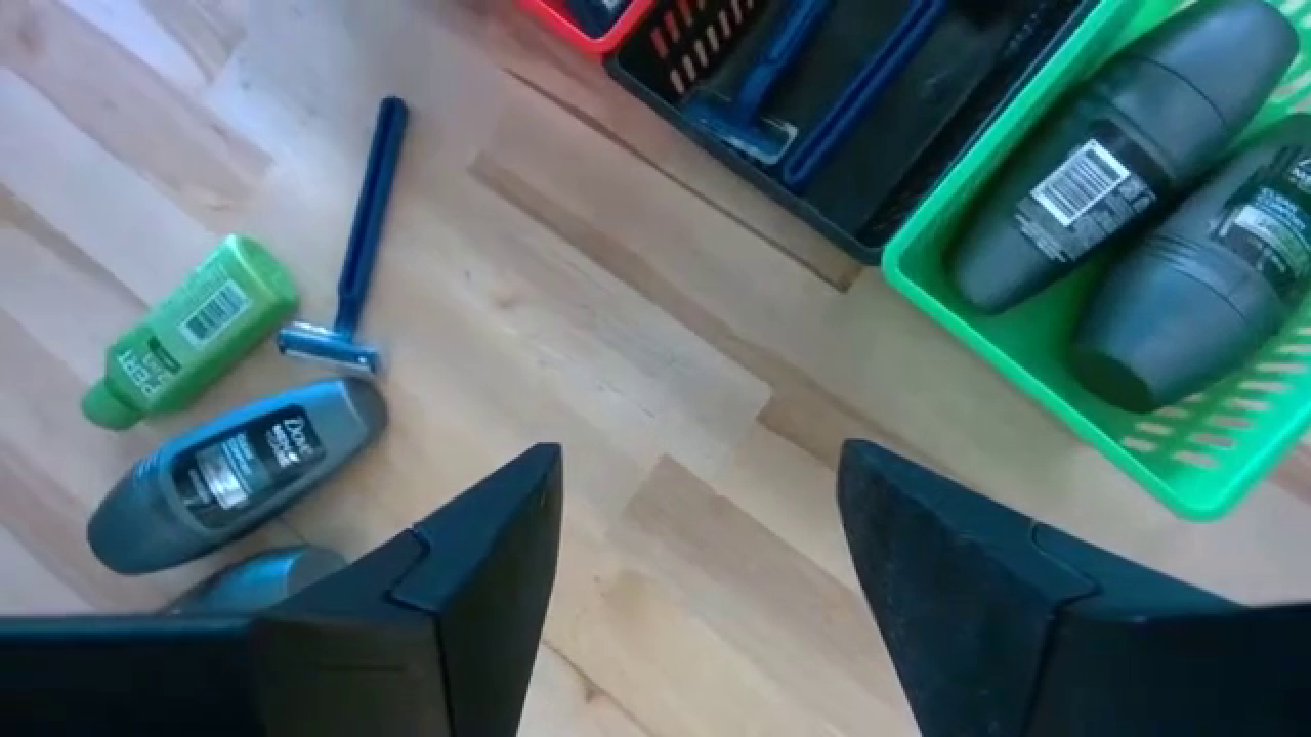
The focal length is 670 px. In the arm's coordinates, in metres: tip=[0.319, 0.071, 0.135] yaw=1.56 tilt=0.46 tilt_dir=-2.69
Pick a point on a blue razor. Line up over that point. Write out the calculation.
Blue razor: pixel (365, 228)
Going straight down, the gripper lands at: (767, 434)
Offset right in the picture ≈ -0.164 m
Offset up in the picture ≈ 0.084 m
Picture right, in the arm's axes = (cos(yaw), sin(yaw)) = (cos(1.56), sin(1.56)) = (0.011, 1.000)
Picture up, in the arm's axes = (-sin(yaw), cos(yaw)) = (-1.000, 0.011)
Move = offset right * picture right + offset up * picture up = -0.164 * (0.011, 1.000) + 0.084 * (-1.000, 0.011) = (-0.086, -0.163) m
New position = tip + move = (0.319, 0.071) + (-0.086, -0.163) = (0.233, -0.092) m
Length of the move = sqrt((-0.086)^2 + (-0.163)^2) = 0.184 m
Lined up to begin with (within 0.02 m)? 0.184 >= 0.02, so no
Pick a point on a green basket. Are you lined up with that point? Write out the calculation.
Green basket: pixel (1148, 412)
Going straight down, the gripper lands at: (767, 434)
Offset right in the picture ≈ 0.116 m
Offset up in the picture ≈ 0.008 m
Picture right, in the arm's axes = (cos(yaw), sin(yaw)) = (cos(1.56), sin(1.56)) = (0.011, 1.000)
Picture up, in the arm's axes = (-sin(yaw), cos(yaw)) = (-1.000, 0.011)
Move = offset right * picture right + offset up * picture up = 0.116 * (0.011, 1.000) + 0.008 * (-1.000, 0.011) = (-0.007, 0.116) m
New position = tip + move = (0.319, 0.071) + (-0.007, 0.116) = (0.312, 0.187) m
Length of the move = sqrt((-0.007)^2 + 0.116^2) = 0.116 m
Lined up (within 0.02 m)? 0.116 >= 0.02, so no
